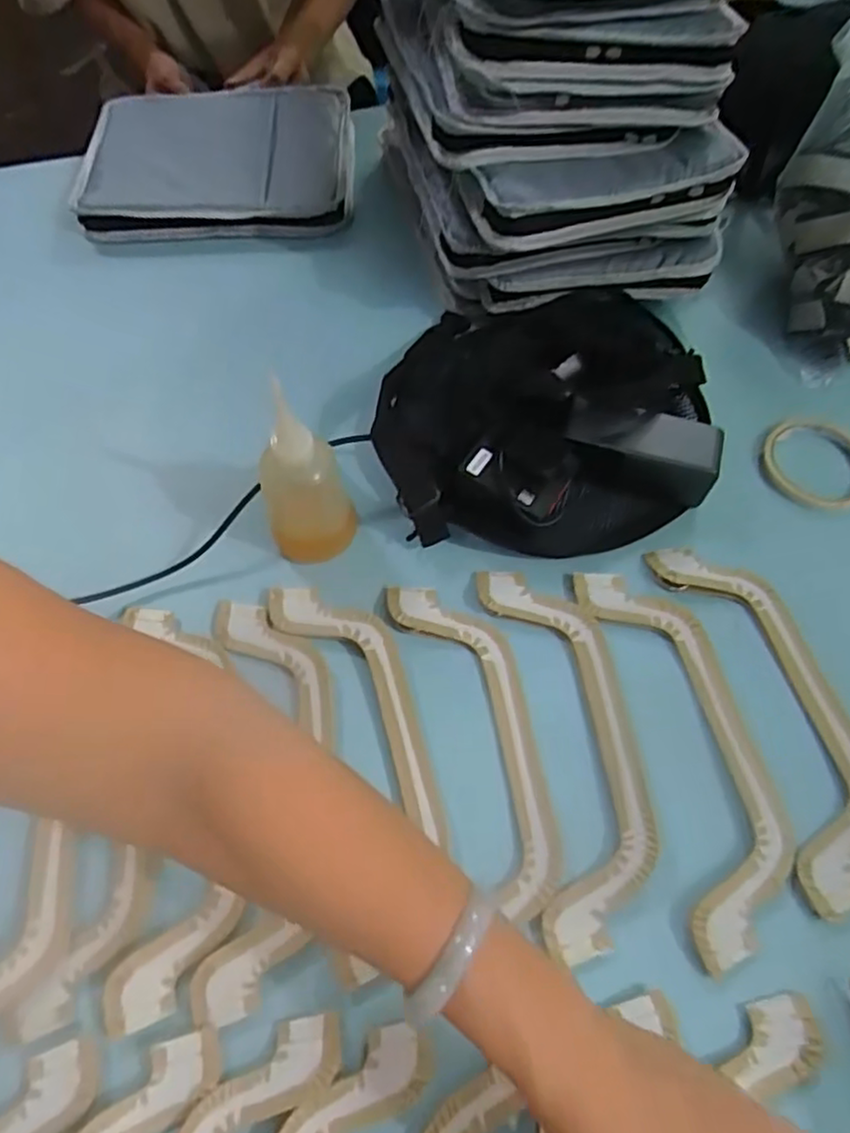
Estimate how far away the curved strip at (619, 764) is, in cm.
47.3
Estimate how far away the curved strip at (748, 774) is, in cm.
47.7
